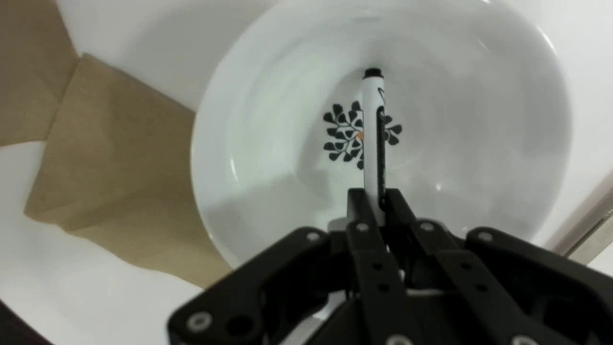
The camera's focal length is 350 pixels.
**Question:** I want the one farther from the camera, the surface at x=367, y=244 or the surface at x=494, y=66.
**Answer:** Comparing the surface at x=367, y=244 with the surface at x=494, y=66, the object at greater depth is the surface at x=494, y=66.

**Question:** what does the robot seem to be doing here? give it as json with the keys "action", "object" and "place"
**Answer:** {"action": "placing or picking up", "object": "marker", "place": "white bowl"}

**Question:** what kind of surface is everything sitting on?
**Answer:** a plain white surface

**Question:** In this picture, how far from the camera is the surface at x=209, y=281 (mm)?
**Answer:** Measured from the camera, the surface at x=209, y=281 is 225 mm away.

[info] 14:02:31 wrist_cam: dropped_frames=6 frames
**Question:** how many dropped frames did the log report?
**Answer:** the log reported 6 dropped frames.

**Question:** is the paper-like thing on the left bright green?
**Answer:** no, it's brown.

